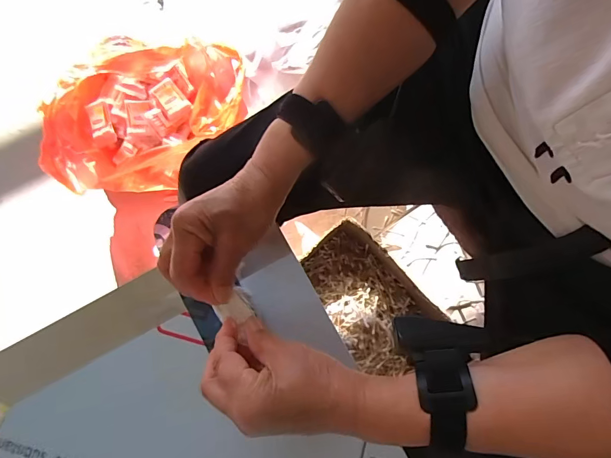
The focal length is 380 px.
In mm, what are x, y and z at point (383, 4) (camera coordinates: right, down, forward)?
(52, -151, 256)

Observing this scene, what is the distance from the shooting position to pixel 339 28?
265 mm

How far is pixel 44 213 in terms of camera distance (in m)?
0.874

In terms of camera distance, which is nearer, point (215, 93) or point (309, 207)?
point (309, 207)

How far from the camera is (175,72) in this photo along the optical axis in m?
0.807

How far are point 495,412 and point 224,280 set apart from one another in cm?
21.0

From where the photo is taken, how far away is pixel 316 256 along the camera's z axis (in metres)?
0.812

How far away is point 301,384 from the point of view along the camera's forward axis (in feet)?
0.851

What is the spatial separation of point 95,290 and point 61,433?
19.32 inches

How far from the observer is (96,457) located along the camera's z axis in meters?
0.371

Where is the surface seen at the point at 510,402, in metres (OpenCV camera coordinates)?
(0.127, 0.108, 0.236)

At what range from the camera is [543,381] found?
0.235 metres

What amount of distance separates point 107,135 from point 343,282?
599 millimetres

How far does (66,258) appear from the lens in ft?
2.760

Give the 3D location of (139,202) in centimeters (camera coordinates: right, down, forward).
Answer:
(-38.4, -6.2, 87.9)

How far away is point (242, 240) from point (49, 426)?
0.948 ft

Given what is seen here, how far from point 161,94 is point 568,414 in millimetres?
837

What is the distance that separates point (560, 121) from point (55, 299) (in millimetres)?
929

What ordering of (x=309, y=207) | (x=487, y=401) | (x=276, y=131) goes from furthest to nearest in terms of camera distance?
(x=309, y=207)
(x=276, y=131)
(x=487, y=401)

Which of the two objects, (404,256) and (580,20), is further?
(404,256)

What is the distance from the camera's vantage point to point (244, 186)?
29.0cm

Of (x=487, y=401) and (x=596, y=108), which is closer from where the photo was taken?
(x=596, y=108)

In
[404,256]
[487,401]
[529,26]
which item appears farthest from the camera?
[404,256]
